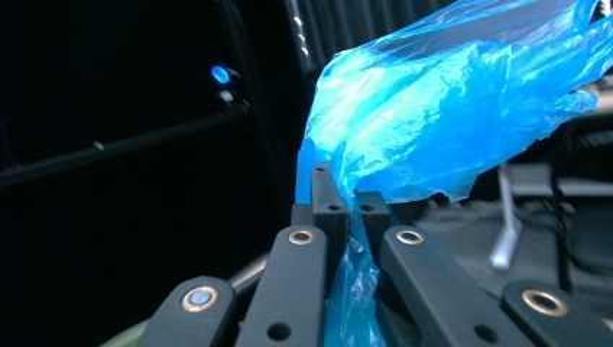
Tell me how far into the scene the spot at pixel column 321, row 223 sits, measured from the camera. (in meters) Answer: About 0.083 meters from the camera.
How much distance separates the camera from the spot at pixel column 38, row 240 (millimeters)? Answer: 949 millimeters.
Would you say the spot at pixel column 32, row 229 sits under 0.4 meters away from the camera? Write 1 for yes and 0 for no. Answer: 0
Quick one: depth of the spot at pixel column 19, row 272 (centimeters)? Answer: Depth: 92.6 centimeters.
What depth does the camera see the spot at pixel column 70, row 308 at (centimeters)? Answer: Estimated at 100.4 centimeters.
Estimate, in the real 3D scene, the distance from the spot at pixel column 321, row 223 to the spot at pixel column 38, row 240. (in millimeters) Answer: About 1208 millimeters apart.
